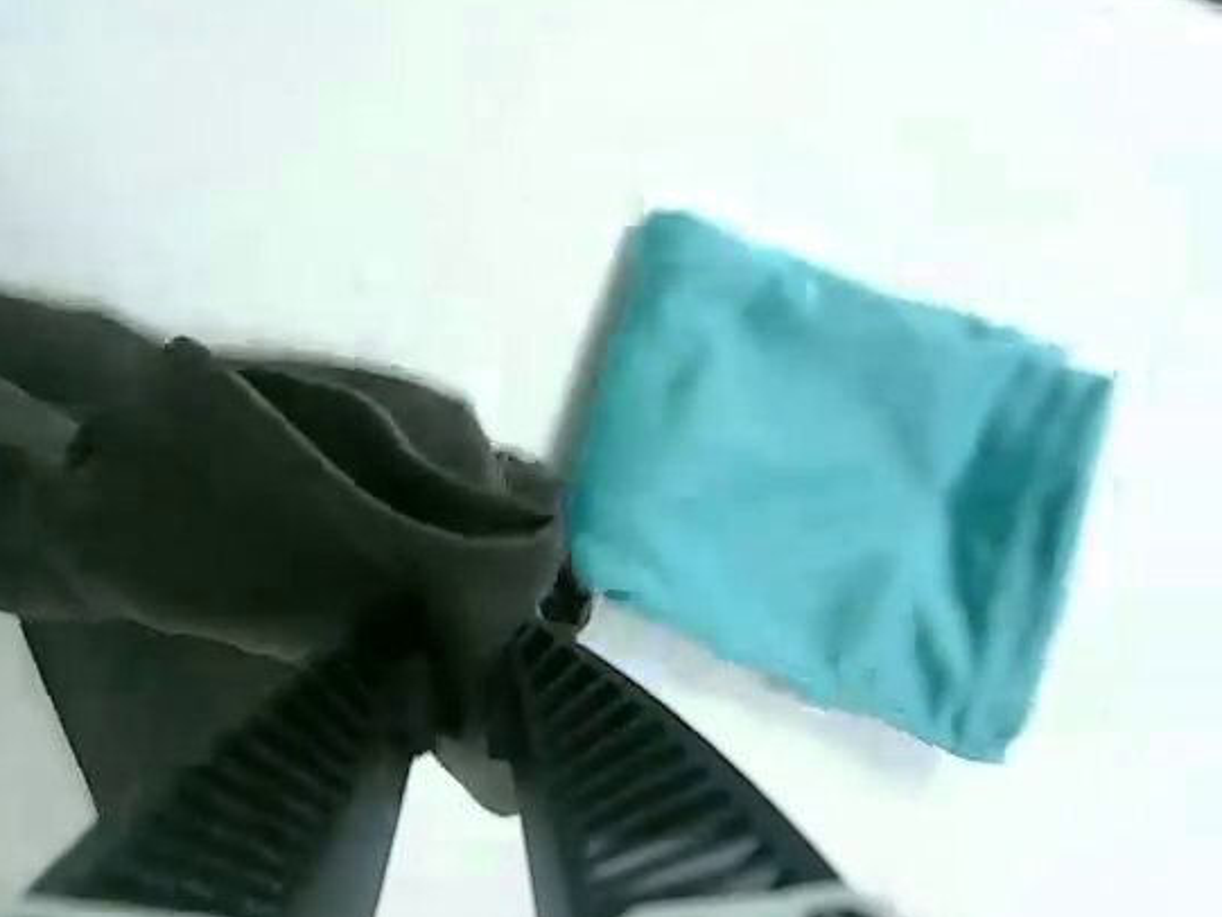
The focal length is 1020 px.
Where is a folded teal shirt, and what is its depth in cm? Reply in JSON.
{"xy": [827, 479], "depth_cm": 32.9}
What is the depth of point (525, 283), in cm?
34.4
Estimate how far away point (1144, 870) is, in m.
0.343
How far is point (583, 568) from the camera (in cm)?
29.9
